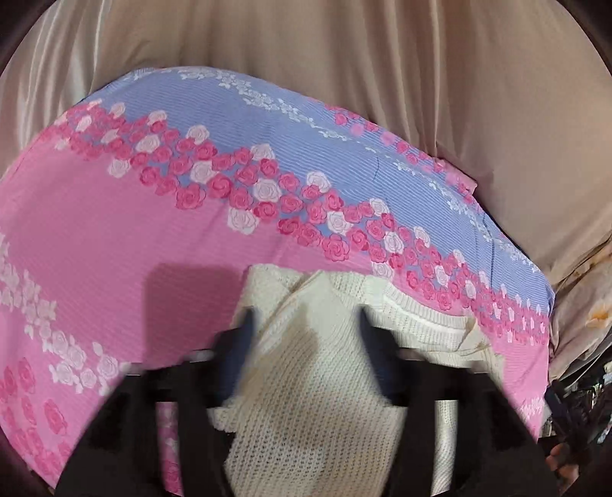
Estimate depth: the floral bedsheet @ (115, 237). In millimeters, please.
190mm.
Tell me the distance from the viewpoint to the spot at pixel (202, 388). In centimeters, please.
6.4cm.
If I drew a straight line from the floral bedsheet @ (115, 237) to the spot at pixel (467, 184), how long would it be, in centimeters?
68.4cm.
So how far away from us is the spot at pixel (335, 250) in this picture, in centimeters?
28.0cm.
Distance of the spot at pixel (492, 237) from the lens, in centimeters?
45.5cm.
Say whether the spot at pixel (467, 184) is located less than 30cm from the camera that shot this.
No.
